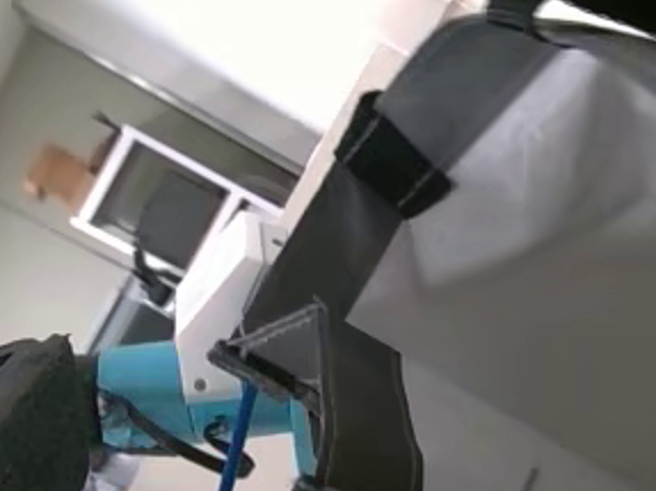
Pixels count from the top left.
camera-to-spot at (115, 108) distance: 3.7 meters.
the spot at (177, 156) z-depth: 3.6 meters.
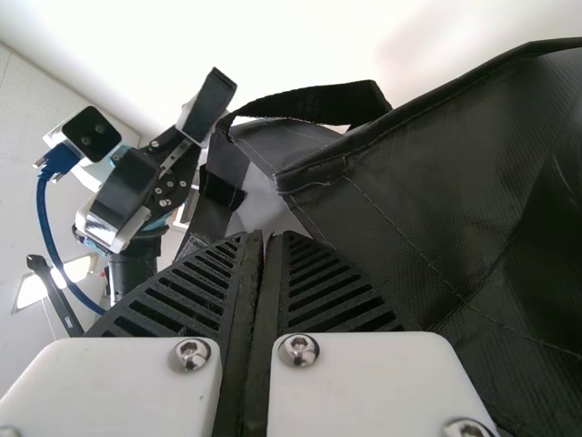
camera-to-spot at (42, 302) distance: 2.6 meters.
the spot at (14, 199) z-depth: 2.2 meters.
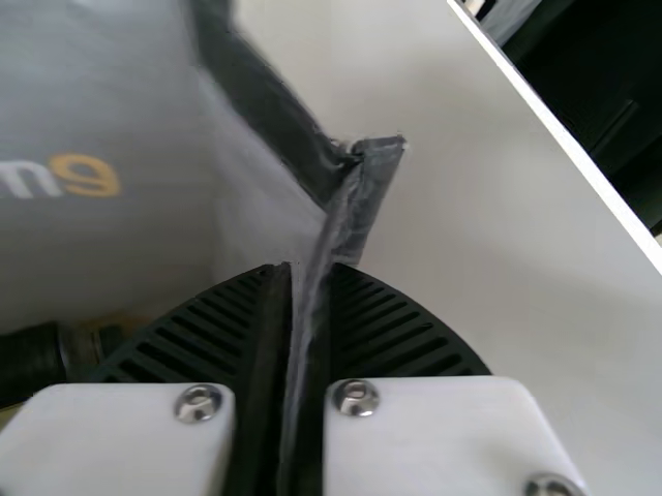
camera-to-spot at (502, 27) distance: 0.5 meters.
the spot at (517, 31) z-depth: 0.5 meters.
